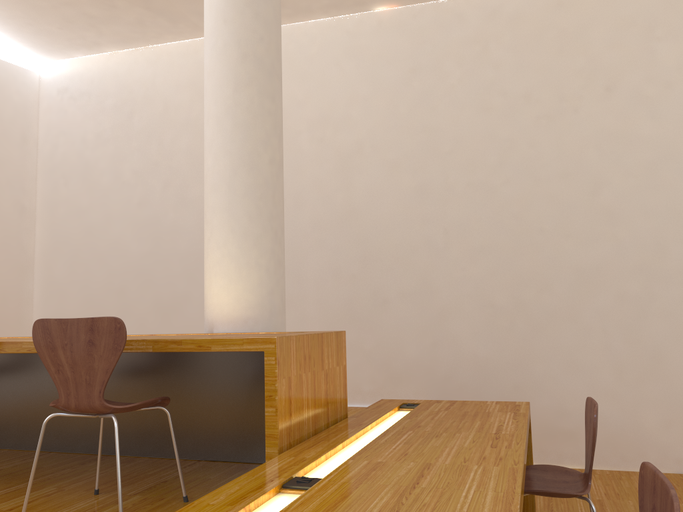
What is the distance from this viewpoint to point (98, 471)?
7.62 feet

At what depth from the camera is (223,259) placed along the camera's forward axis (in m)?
2.99

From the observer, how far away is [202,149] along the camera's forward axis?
5132mm

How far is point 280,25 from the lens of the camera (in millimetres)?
3304

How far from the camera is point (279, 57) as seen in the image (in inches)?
128

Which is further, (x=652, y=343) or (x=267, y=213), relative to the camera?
(x=652, y=343)

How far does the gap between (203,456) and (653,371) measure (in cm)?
291

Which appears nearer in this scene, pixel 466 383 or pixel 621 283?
pixel 621 283

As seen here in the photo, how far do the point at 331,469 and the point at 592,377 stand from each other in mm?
2800

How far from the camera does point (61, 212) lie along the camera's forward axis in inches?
219

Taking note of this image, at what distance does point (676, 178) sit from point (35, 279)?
214 inches

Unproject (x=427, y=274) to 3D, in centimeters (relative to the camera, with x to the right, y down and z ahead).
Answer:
(64, 14, 441)

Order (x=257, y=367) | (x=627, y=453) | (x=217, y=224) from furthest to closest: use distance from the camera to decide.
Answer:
1. (x=627, y=453)
2. (x=217, y=224)
3. (x=257, y=367)

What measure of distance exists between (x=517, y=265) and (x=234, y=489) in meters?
3.13

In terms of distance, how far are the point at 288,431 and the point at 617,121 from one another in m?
3.31

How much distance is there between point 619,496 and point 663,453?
2.31ft

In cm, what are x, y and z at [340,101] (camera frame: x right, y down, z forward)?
(-1, -125, 476)

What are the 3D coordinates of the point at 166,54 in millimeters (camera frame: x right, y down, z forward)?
(-1582, -1823, 5343)

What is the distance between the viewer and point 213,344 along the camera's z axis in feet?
6.83

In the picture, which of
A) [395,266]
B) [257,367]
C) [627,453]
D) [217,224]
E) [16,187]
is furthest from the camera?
[16,187]

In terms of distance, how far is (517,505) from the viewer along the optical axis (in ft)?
4.42

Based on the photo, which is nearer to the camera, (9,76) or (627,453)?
(627,453)

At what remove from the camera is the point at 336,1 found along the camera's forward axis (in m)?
4.61
